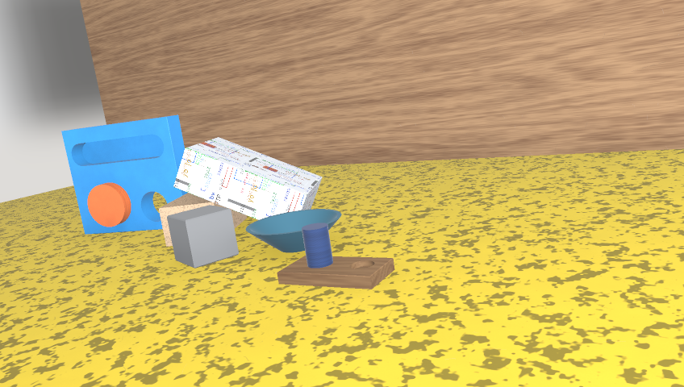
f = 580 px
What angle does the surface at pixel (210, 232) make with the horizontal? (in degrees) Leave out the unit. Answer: 90
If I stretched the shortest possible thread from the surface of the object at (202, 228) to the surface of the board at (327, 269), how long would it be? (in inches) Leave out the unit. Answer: 3.7
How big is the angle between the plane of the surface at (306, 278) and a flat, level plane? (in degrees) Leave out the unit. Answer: 89
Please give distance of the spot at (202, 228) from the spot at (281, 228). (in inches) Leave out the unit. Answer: 3.1
